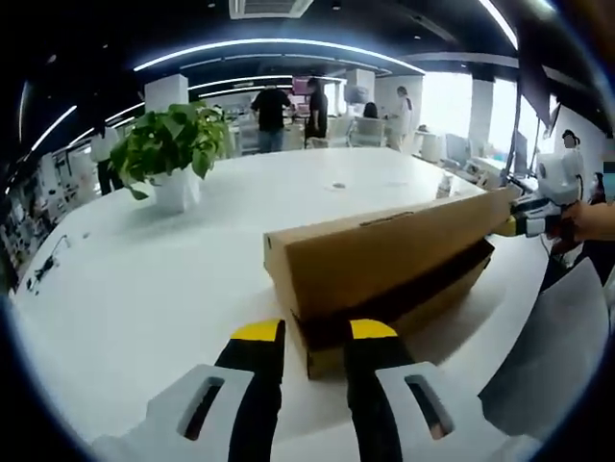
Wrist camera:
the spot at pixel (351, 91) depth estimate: 120.1 in
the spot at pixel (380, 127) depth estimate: 109.5 in
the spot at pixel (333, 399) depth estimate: 6.0 in
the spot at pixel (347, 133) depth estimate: 103.8 in
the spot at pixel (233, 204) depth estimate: 20.0 in
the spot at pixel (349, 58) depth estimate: 154.9 in
